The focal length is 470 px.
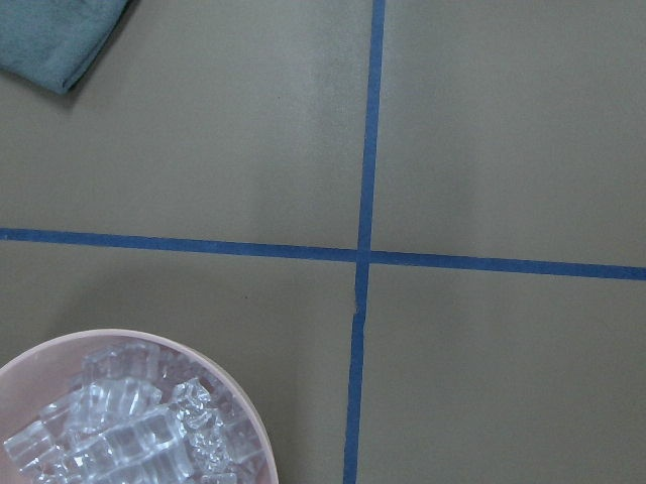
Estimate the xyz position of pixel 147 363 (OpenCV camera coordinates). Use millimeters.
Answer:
(-115, 81, 305)

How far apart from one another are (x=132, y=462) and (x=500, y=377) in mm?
264

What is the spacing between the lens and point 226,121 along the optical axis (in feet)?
1.26

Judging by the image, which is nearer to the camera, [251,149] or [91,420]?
[91,420]

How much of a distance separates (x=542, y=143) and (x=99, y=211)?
14.20 inches

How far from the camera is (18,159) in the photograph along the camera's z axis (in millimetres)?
385

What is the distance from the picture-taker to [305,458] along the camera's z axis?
0.35 metres

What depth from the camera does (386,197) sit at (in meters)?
0.37

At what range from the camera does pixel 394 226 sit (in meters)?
0.37

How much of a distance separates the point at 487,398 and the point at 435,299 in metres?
0.08

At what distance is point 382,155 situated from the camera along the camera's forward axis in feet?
1.23

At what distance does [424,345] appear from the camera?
0.36 metres

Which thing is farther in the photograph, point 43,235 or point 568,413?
point 43,235

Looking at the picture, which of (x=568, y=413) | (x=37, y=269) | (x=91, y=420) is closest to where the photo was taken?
(x=91, y=420)

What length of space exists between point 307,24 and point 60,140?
227 mm

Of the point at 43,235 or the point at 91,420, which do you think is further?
the point at 43,235

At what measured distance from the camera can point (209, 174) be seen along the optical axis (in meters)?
0.38

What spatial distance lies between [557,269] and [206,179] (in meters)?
0.29

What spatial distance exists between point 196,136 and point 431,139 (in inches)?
7.53

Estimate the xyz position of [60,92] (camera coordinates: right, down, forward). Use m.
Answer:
(-0.213, -0.120, 0.375)

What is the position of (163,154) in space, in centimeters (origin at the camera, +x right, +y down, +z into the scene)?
(-13.2, -7.0, 38.2)

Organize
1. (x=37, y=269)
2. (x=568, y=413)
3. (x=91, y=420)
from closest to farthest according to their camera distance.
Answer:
(x=91, y=420), (x=568, y=413), (x=37, y=269)

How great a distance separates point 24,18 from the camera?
383 mm
